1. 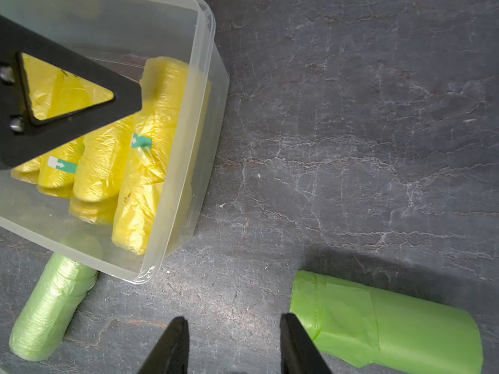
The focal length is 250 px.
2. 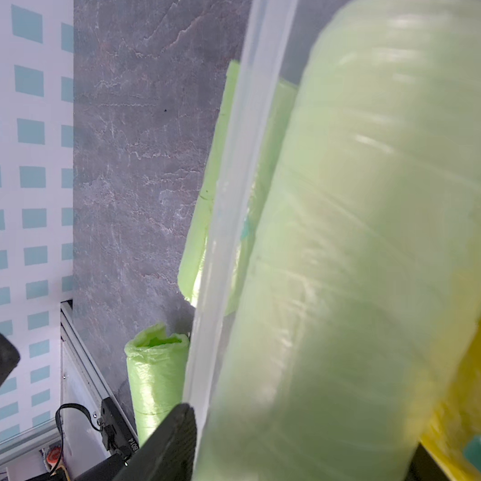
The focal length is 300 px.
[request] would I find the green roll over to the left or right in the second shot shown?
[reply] left
